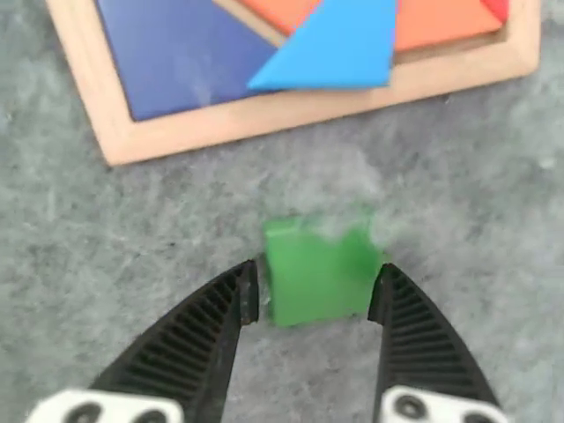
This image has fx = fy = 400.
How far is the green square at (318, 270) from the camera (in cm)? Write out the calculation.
Actual size ≈ 3.6 cm
Edge pixels: (268, 274), (381, 266)
Size in pixels = √((381 − 268)² + (274 − 266)²) = 113 px
Depth = focal length × actual size / size in pixels = 400 × 3.6 / 113 = 12.7 cm
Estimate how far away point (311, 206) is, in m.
0.124
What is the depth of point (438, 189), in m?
0.129
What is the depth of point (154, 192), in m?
0.116
